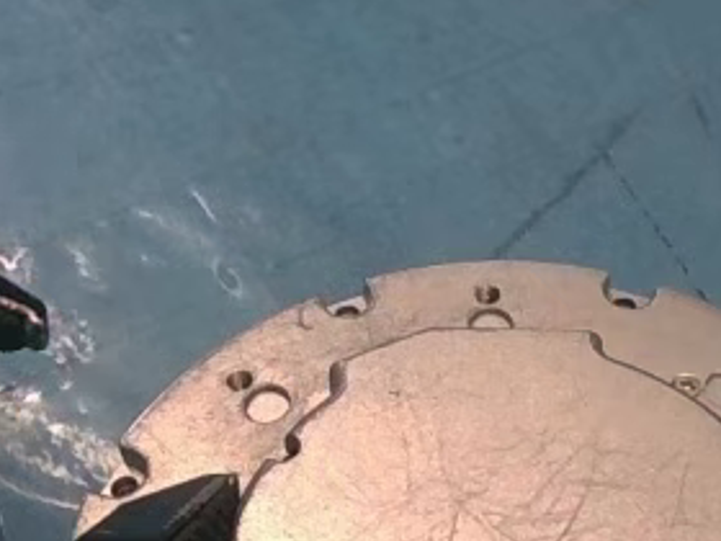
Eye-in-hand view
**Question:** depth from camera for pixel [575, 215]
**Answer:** 190 mm

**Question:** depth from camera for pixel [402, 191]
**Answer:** 192 mm

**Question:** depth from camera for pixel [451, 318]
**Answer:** 122 mm

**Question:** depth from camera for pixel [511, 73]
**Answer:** 214 mm

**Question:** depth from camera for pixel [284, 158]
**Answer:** 196 mm

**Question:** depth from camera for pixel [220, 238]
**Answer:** 183 mm

